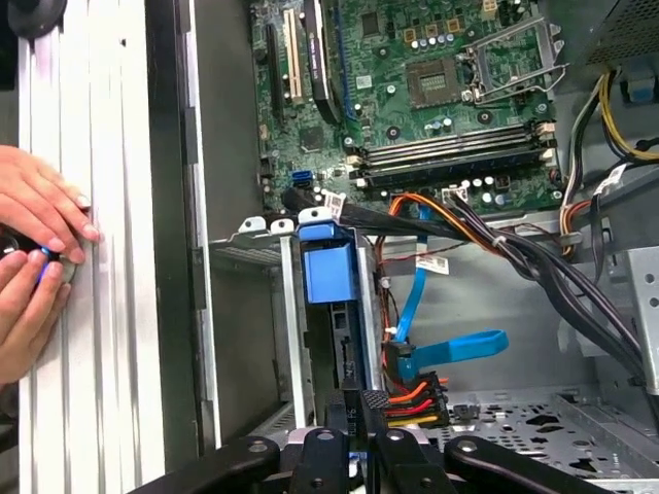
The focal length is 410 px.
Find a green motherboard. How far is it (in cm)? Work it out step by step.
Position in the image: (399, 79)
Endpoints: (257, 107), (552, 107)
Size in the image = 552 - 257 = 295 px
True size ~ 25.2 cm
Depth = focal length * true size / size in the image = 410 * 25.2 / 295 = 35.0 cm
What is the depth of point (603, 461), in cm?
20.2
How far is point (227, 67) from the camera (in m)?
0.318
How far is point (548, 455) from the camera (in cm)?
21.6
